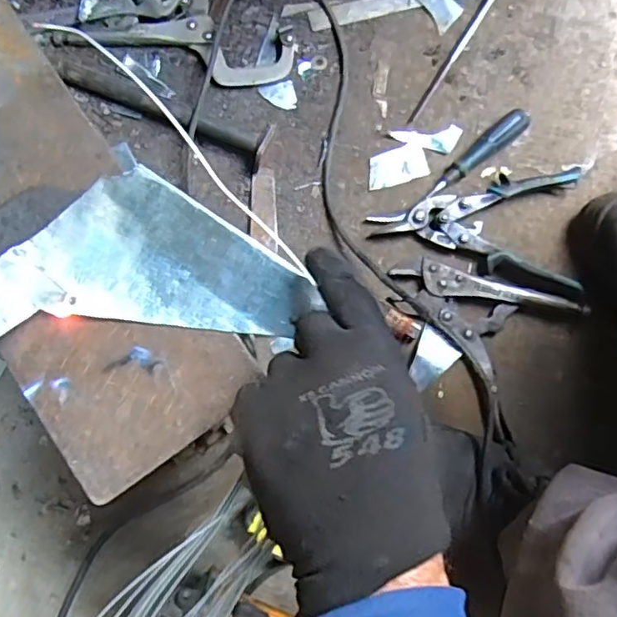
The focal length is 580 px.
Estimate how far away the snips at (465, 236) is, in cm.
63.0
